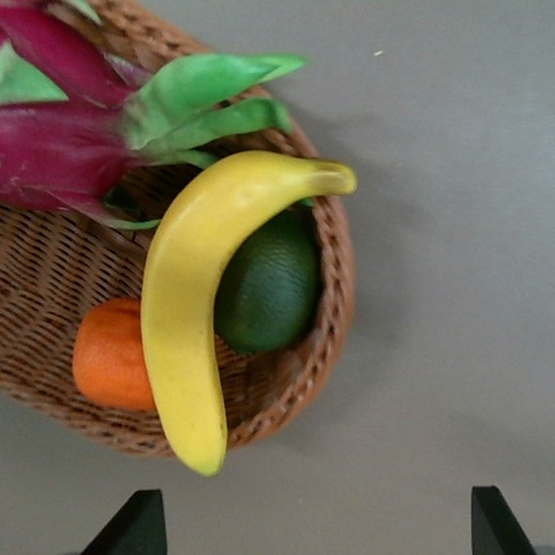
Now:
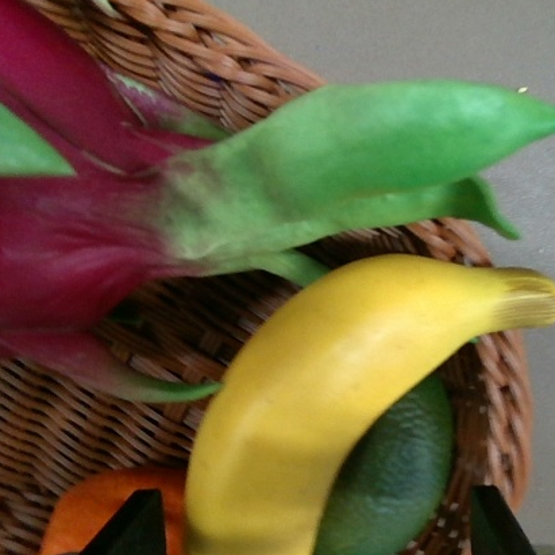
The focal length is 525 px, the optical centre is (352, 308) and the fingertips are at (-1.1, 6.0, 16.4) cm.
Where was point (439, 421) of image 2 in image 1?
[298, 259]
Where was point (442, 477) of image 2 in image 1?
[301, 294]
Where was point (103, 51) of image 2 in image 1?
[107, 43]
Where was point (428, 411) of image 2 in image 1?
[290, 251]
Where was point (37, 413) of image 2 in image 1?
[80, 271]
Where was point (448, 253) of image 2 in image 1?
[293, 153]
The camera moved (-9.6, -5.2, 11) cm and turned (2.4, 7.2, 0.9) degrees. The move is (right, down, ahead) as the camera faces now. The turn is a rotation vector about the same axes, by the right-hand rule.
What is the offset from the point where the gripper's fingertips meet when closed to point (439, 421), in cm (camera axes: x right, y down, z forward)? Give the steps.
Match in image 1: (298, 259)
Lens distortion: small
With the camera's turn undone = (298, 259) rotated by (-2.4, -7.2, -0.9) degrees = (230, 282)
Disparity in x = 230 - 439 = -209 px
Pixels from centre = 230 - 352 = -122 px
Depth = (focal length × move right - pixels from centre × move ahead) / disparity = (525 × (-9.6) - (-122) × 11) / (-209) = (-5040 - (-1342)) / (-209) = -3698 / (-209) = 17.7 cm
Right of the camera = (x - centre x) × depth / focal length = (439 - 352) × 17.7 / 525 = 2.9 cm
Down from the camera = (y - centre y) × depth / focal length = (421 - 308) × 17.7 / 525 = 3.8 cm
From the fingertips = (right, down, depth) - fingertips = (2.9, 3.8, 17.7) - (-1.1, 6.0, 16.4) = (4.0, -2.2, 1.3) cm
Between the fingers? no
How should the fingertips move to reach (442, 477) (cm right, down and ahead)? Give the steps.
Match in image 1: (301, 294)
Lens distortion: small
With the camera's turn undone = (301, 294) rotated by (-2.4, -7.2, -0.9) degrees = (233, 317)
Disparity in x = 233 - 442 = -209 px
Pixels from centre = 233 - 352 = -119 px
Depth = (focal length × move right - pixels from centre × move ahead) / disparity = (525 × (-9.6) - (-119) × 11) / (-209) = (-5040 - (-1309)) / (-209) = -3731 / (-209) = 17.9 cm
Right of the camera = (x - centre x) × depth / focal length = (442 - 352) × 17.9 / 525 = 3.1 cm
Down from the camera = (y - centre y) × depth / focal length = (477 - 308) × 17.9 / 525 = 5.8 cm
From the fingertips = (right, down, depth) - fingertips = (3.1, 5.8, 17.9) - (-1.1, 6.0, 16.4) = (4.2, -0.2, 1.5) cm
Between the fingers? maybe
